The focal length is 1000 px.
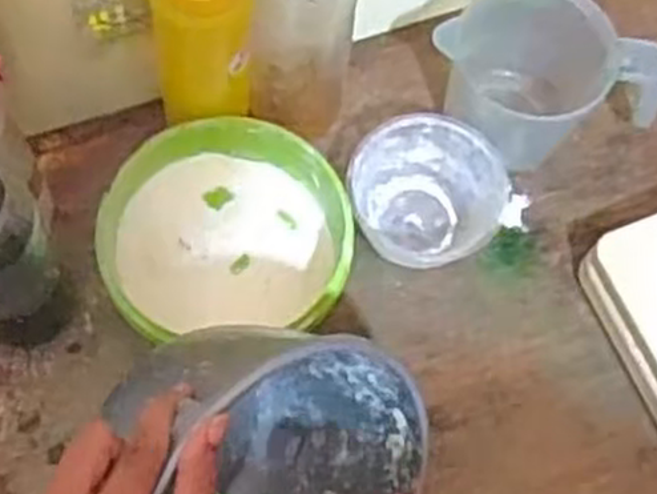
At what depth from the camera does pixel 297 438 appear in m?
0.618

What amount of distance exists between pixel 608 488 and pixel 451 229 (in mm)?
194

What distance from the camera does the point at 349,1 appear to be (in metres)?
0.594

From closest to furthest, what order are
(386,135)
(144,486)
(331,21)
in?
1. (144,486)
2. (331,21)
3. (386,135)

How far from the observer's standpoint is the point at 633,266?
2.100ft

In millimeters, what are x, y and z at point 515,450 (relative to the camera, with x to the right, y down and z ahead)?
(119, 130, 646)

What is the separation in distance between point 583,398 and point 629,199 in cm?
14.5

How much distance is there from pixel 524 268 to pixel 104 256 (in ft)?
0.921

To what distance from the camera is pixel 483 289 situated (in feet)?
2.222

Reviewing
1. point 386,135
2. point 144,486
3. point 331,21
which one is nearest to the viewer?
point 144,486

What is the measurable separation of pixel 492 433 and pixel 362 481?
0.313 feet

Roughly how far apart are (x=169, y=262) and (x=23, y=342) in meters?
0.107

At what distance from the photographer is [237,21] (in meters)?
0.570

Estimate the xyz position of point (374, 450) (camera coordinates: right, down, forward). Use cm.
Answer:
(2.7, 11.9, 58.8)

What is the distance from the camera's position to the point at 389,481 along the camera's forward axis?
582 mm

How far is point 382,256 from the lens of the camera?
675 mm

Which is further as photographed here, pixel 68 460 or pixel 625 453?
pixel 625 453

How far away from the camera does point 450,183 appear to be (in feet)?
2.278

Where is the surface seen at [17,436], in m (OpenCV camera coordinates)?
(-0.196, 0.119, 0.620)

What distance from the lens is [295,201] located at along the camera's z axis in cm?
68.8

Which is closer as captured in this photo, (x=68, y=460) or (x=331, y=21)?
(x=68, y=460)

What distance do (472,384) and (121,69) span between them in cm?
33.1

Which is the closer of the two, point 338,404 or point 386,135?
point 338,404
